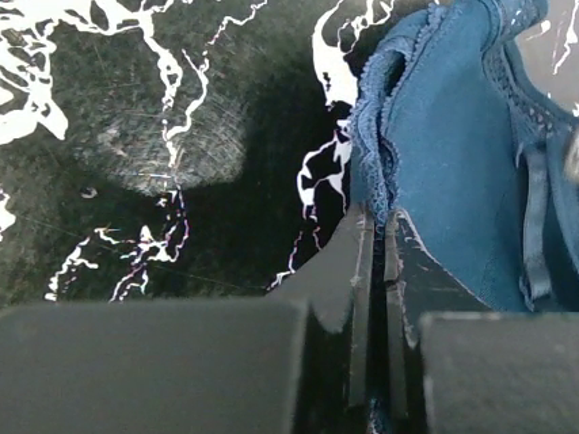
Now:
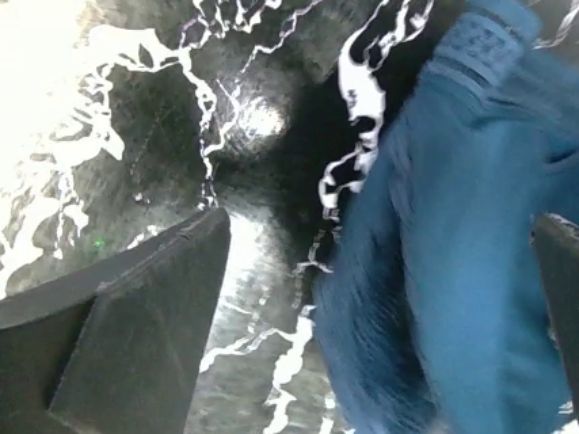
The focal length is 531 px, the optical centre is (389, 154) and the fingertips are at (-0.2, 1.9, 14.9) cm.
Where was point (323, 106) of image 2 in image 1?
[297, 88]
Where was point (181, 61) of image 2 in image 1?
[141, 25]
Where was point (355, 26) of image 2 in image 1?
[328, 5]
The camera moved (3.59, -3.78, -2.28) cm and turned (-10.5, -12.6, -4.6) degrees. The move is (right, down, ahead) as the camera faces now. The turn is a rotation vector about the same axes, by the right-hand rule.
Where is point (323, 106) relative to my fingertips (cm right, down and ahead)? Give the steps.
Match in image 1: (297, 88)
Lens distortion: small
Without the rotation = (297, 88) rotated by (10.5, 12.6, 4.6) degrees = (423, -16)
Parallax in y = -16 - 106 = -122 px
Pixels from centre = -16 - 154 = -170 px
Depth = (focal length * move down - pixels from centre * move ahead) / parallax = (531 * (-3.78) - (-170) * (-2.28)) / (-122) = (-2007.18 - 387.6) / (-122) = -2394.78 / (-122) = 19.6 cm
Right of the camera = (x - centre x) * depth / focal length = (323 - 389) * 19.6 / 531 = -2.4 cm
Down from the camera = (y - centre y) * depth / focal length = (106 - 154) * 19.6 / 531 = -1.8 cm
Offset = (right, down, depth) - fingertips = (-2.4, -1.8, 19.6) - (-0.2, 1.9, 14.9) = (-2.2, -3.7, 4.7) cm
Between the fingers? no
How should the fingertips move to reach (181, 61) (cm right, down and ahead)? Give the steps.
Match in image 1: (141, 25)
Lens distortion: small
Without the rotation = (141, 25) rotated by (10.5, 12.6, 4.6) degrees = (276, -86)
Parallax in y = -86 - 61 = -147 px
Pixels from centre = -86 - 154 = -240 px
Depth = (focal length * move down - pixels from centre * move ahead) / parallax = (531 * (-3.78) - (-240) * (-2.28)) / (-147) = (-2007.18 - 547.2) / (-147) = -2554.38 / (-147) = 17.4 cm
Right of the camera = (x - centre x) * depth / focal length = (181 - 389) * 17.4 / 531 = -6.8 cm
Down from the camera = (y - centre y) * depth / focal length = (61 - 154) * 17.4 / 531 = -3.0 cm
Offset = (right, down, depth) - fingertips = (-6.8, -3.0, 17.4) - (-0.2, 1.9, 14.9) = (-6.6, -4.9, 2.5) cm
Between the fingers? no
